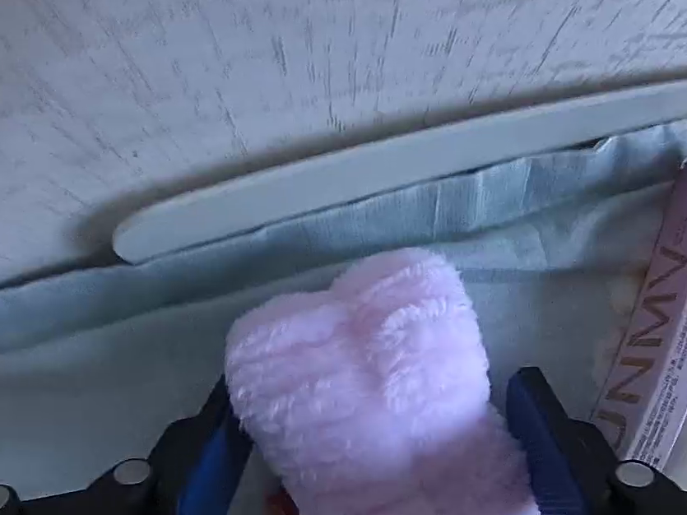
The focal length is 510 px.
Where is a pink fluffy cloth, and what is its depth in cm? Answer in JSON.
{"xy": [359, 387], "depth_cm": 9.4}
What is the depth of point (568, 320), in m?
0.138
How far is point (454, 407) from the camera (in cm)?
9.6
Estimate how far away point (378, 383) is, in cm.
9.4
